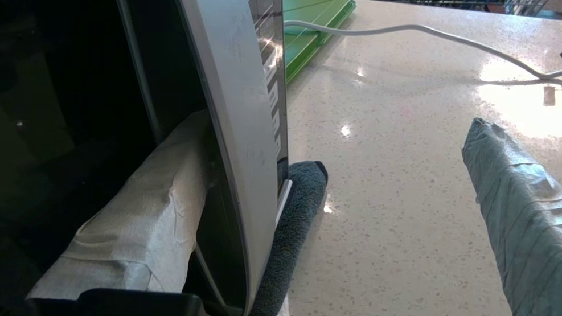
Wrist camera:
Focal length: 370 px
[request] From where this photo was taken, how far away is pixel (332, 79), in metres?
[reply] 0.511 metres
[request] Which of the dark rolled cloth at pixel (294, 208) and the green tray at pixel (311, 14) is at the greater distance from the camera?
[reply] the green tray
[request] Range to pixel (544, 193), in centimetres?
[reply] 8.7 centimetres
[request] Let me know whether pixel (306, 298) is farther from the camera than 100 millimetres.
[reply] yes
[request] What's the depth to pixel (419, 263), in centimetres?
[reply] 28.1 centimetres
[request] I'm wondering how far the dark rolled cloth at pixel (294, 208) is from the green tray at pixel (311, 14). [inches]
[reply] 17.2 inches
